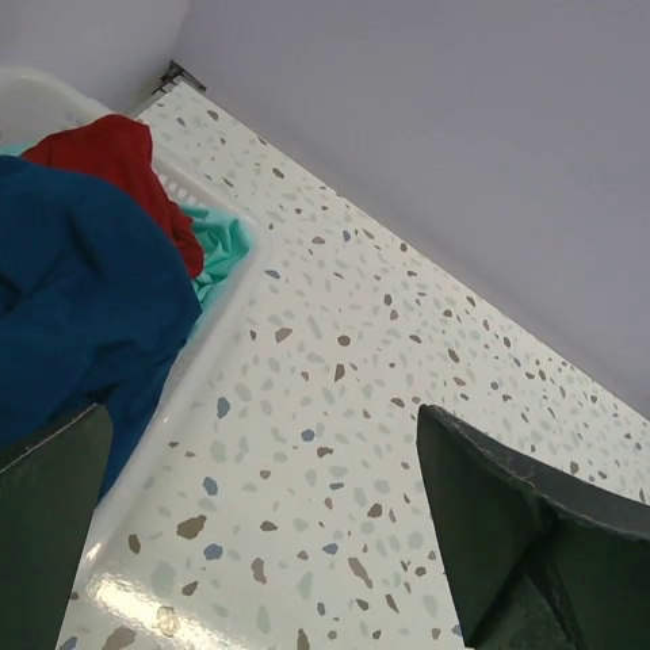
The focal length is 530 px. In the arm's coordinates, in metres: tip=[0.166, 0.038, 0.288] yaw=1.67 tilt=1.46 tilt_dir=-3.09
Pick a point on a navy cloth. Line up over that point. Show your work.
Navy cloth: at (20, 297)
Where the gripper would land: (81, 579)
Offset right in the picture ≈ -0.082 m
Offset up in the picture ≈ 0.126 m
Picture right, in the arm's axes = (cos(yaw), sin(yaw)) = (cos(1.67), sin(1.67)) = (-0.099, 0.995)
Picture up, in the arm's axes = (-sin(yaw), cos(yaw)) = (-0.995, -0.099)
Move = offset right × picture right + offset up × picture up = -0.082 × (-0.099, 0.995) + 0.126 × (-0.995, -0.099) = (-0.117, -0.094) m
New position = tip + move = (0.166, 0.038) + (-0.117, -0.094) = (0.049, -0.056) m
Distance to move = √((-0.117)² + (-0.094)²) = 0.150 m
Lined up to begin with (within 0.02 m)? 0.150 ≥ 0.02, so no
